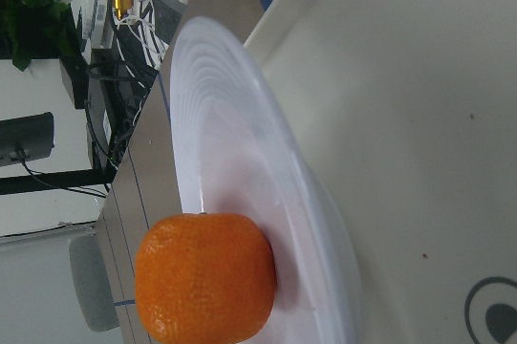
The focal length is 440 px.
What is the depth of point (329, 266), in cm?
11.6
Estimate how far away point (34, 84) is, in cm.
207.0
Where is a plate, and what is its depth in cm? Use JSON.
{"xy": [239, 162], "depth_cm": 22.1}
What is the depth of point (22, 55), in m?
2.018
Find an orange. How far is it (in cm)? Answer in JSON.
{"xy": [204, 281], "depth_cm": 17.5}
